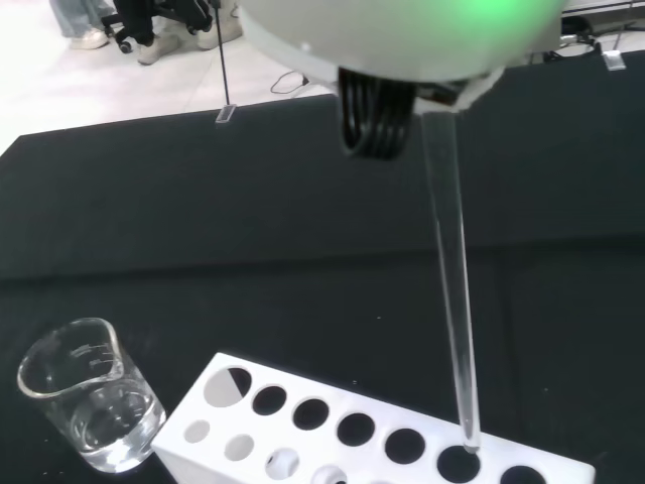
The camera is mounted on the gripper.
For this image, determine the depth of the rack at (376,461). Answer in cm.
31.8 cm
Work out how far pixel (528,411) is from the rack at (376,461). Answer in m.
0.153 m
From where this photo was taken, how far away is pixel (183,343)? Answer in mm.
541 mm
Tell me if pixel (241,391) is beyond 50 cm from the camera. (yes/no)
no
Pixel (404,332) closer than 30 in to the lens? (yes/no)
yes
